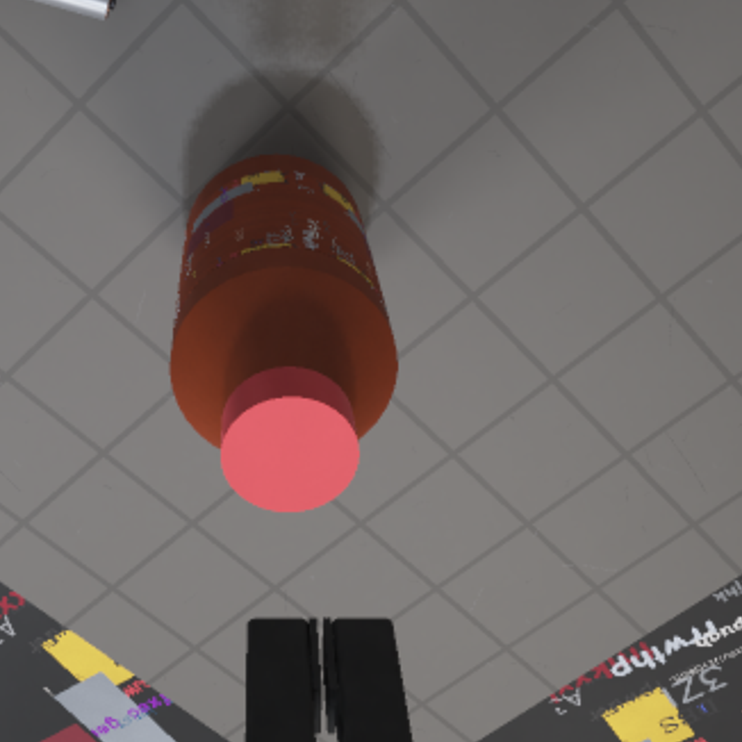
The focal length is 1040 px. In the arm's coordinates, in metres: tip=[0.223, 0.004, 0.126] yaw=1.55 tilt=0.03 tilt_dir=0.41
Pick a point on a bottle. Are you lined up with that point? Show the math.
Bottle: pixel (281, 331)
Where the gripper would land: (300, 434)
Error right in the image ~ -0.004 m
Error up in the image ~ 0.013 m
Image right, in the arm's axes = (cos(yaw), sin(yaw)) = (cos(1.55), sin(1.55)) = (0.021, 1.000)
Image up, in the arm's axes = (-sin(yaw), cos(yaw)) = (-1.000, 0.021)
Move = error right * image right + error up * image up = -0.004 * (0.021, 1.000) + 0.013 * (-1.000, 0.021) = (-0.013, -0.004) m
Target = tip + move = (0.223, 0.004) + (-0.013, -0.004) = (0.210, 0.000) m
Length of the move = sqrt((-0.013)**2 + (-0.004)**2) = 0.014 m
Lined up (within 0.02 m)? 0.014 < 0.02, so yes
